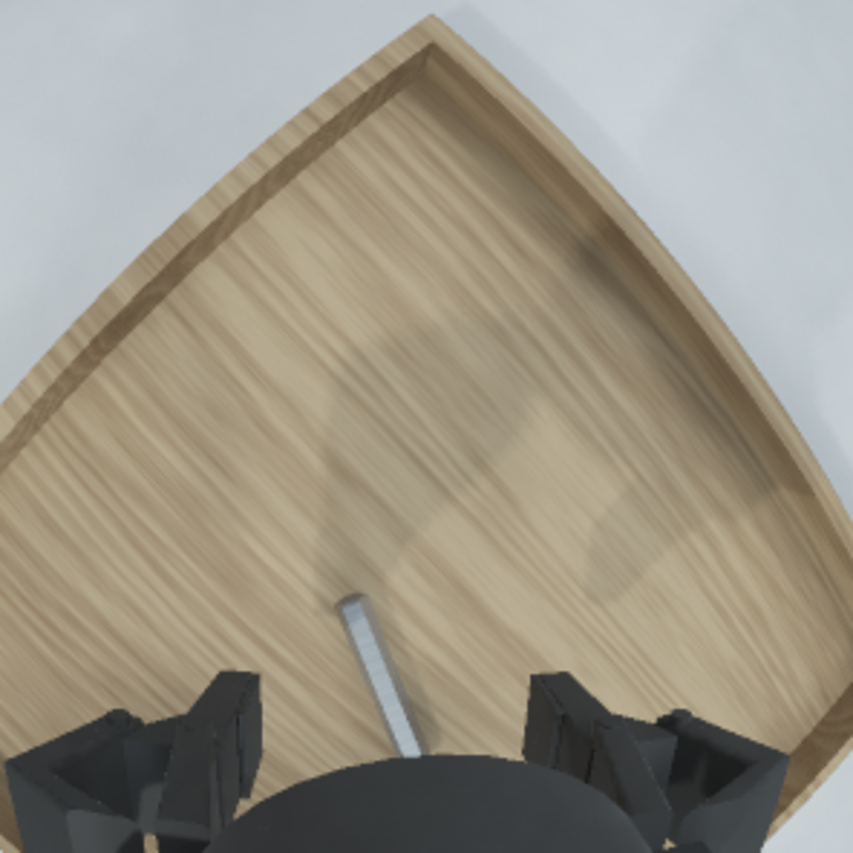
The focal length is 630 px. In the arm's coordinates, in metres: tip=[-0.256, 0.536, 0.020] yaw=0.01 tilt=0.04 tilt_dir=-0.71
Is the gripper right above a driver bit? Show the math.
Driver bit: at (381, 675)
Going straight down, the gripper lands at: (387, 672)
Gap right in the picture ≈ -0.002 m
Gap up in the picture ≈ -0.001 m
Picture right, in the arm's axes = (cos(yaw), sin(yaw)) = (cos(0.01), sin(0.01)) = (1.000, 0.010)
Picture up, in the arm's axes = (-sin(yaw), cos(yaw)) = (-0.010, 1.000)
Move = gap right × picture right + gap up × picture up = -0.002 × (1.000, 0.010) + (-0.001) × (-0.010, 1.000) = (-0.002, -0.001) m
Target = tip + move = (-0.256, 0.536) + (-0.002, -0.001) = (-0.258, 0.535) m
Length of the move = √((-0.002)² + (-0.001)²) = 0.002 m
Lined up (within 0.02 m)? 0.002 < 0.02, so yes
